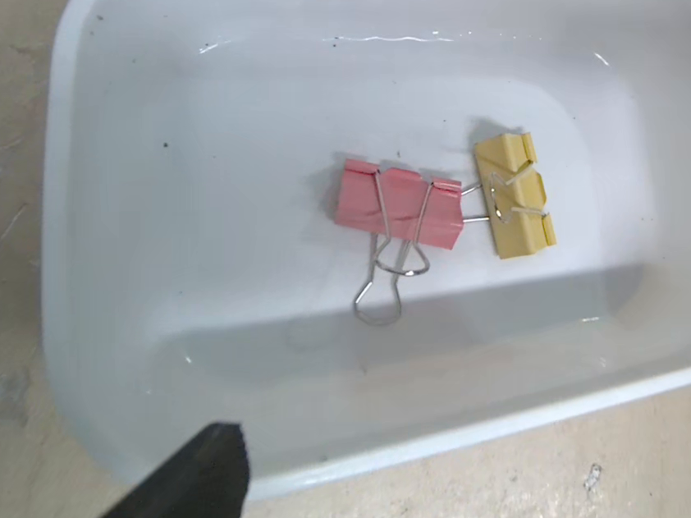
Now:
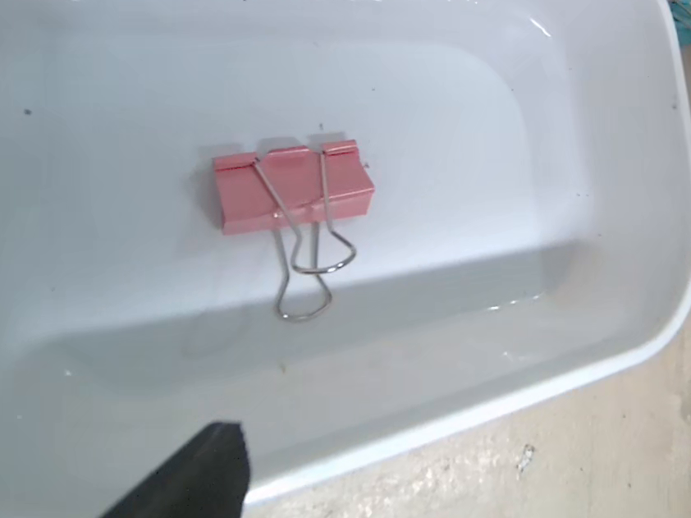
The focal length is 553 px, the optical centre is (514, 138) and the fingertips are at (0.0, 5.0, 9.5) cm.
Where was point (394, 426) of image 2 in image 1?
[450, 424]
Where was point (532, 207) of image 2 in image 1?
[596, 230]
